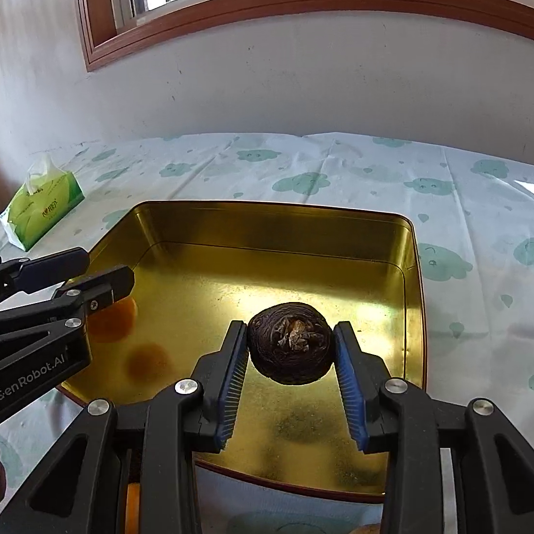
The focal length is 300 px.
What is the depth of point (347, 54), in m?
0.453
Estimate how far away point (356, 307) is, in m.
0.203
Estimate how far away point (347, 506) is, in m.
0.107
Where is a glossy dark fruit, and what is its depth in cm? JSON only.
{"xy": [290, 338], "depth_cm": 10.7}
